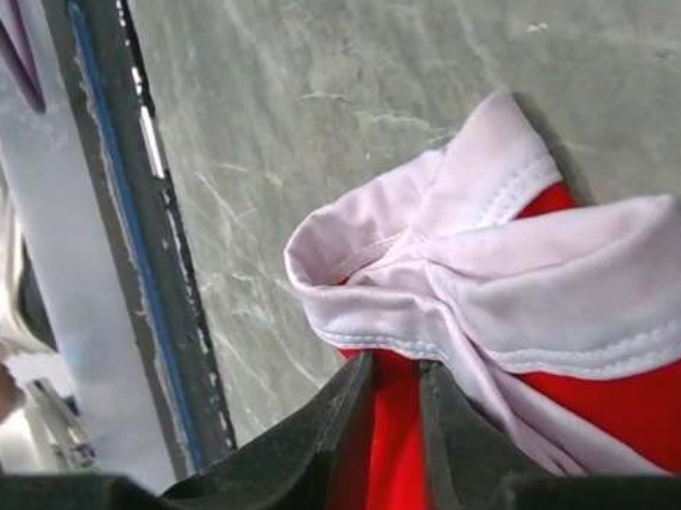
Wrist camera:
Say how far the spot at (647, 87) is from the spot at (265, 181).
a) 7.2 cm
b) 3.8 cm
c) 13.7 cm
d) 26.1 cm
c
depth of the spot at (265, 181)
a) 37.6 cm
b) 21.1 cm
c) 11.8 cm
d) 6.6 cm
b
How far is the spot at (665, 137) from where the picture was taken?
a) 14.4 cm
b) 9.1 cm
b
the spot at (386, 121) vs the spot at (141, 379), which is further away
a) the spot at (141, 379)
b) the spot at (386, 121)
a
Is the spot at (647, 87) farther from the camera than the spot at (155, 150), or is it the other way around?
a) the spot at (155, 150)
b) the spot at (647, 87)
a
